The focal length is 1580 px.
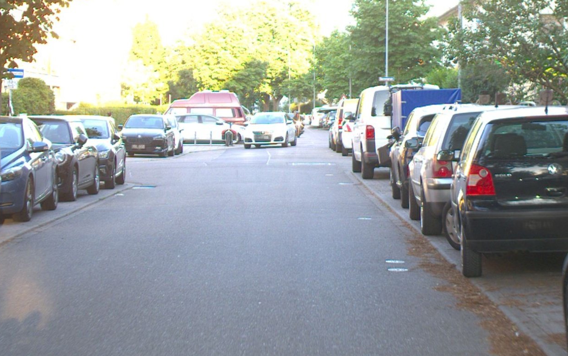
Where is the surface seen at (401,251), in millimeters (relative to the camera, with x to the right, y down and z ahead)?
(1244, 773, 16703)

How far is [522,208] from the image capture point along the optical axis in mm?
13351

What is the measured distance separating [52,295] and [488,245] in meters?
3.68

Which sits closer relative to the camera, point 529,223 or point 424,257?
point 529,223

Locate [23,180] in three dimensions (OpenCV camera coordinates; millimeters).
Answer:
(-3432, 30, 20829)

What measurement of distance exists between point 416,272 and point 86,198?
12647mm

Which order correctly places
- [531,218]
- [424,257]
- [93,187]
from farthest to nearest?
1. [93,187]
2. [424,257]
3. [531,218]

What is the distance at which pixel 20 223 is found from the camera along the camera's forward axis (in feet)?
68.5

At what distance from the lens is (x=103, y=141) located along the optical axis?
1126 inches

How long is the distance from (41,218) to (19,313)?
943 cm

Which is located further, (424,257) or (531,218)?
(424,257)

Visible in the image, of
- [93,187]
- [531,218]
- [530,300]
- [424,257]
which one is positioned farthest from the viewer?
[93,187]

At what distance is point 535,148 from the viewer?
1358 cm

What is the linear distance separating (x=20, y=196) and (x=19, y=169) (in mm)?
385

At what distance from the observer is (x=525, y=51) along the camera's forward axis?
1555 inches

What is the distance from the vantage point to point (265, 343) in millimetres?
10239

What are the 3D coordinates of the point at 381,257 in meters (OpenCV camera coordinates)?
(1.00, 0.80, 16.12)

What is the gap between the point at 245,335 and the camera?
10589 mm

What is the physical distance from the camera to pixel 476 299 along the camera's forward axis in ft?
41.6

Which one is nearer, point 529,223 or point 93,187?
point 529,223

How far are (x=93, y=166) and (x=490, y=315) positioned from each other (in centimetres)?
1601

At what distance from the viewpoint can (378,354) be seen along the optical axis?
9825 mm

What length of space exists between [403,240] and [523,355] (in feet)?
27.5
